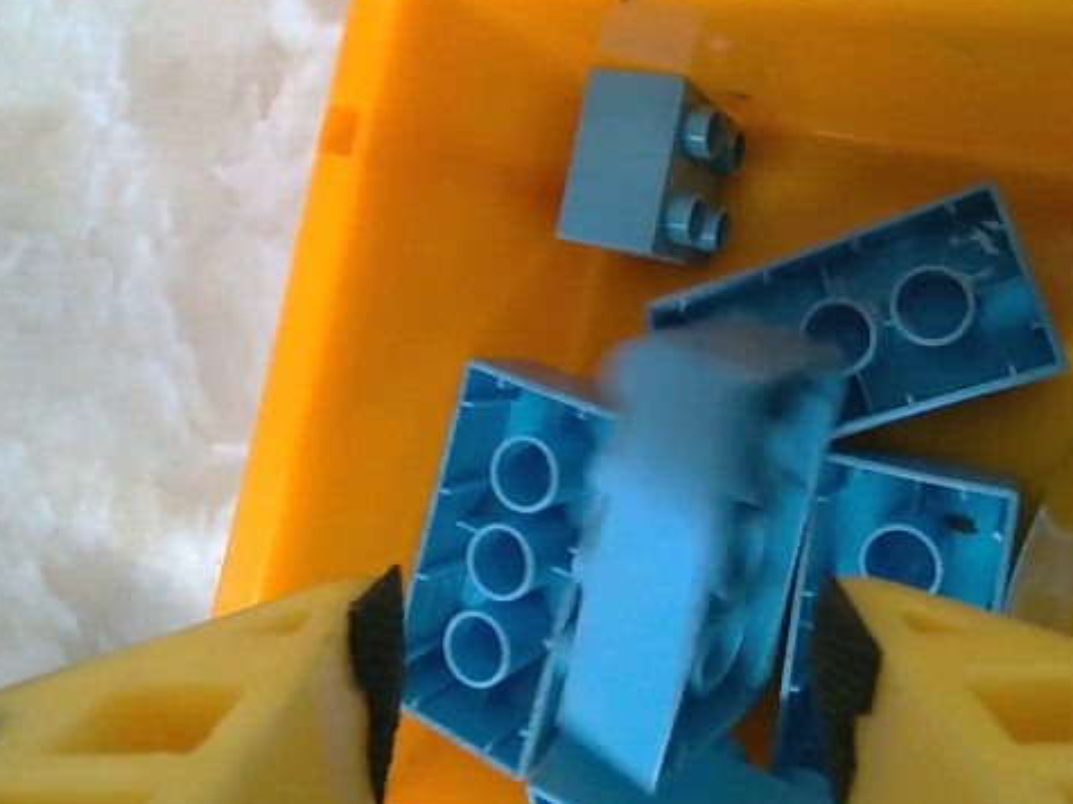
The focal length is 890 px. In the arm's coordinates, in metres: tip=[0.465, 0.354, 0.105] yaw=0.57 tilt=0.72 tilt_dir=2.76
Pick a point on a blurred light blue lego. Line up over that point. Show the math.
Blurred light blue lego: pixel (681, 595)
Spot straight below the gripper: (723, 560)
Gap right in the picture: about -0.006 m
Gap up in the picture: about -0.004 m
Picture right, in the arm's axes = (cos(yaw), sin(yaw)) = (cos(0.57), sin(0.57)) = (0.842, 0.540)
Picture up, in the arm's axes = (-sin(yaw), cos(yaw)) = (-0.540, 0.842)
Move = gap right * picture right + gap up * picture up = -0.006 * (0.842, 0.540) + (-0.004) * (-0.540, 0.842) = (-0.003, -0.007) m
New position = tip + move = (0.465, 0.354) + (-0.003, -0.007) = (0.462, 0.347) m
Length of the move = sqrt((-0.003)^2 + (-0.007)^2) = 0.008 m
Lined up to begin with (within 0.02 m)? 0.008 < 0.02, so yes
